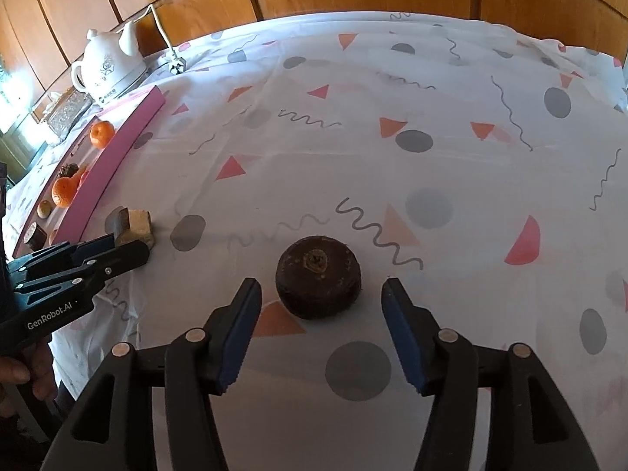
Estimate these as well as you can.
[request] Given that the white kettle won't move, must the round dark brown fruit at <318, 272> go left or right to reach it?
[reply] left
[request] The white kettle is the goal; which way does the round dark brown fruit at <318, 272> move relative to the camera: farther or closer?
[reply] farther
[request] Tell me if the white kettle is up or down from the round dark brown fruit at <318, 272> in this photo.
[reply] up
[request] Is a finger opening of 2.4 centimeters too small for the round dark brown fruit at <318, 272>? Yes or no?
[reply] Yes
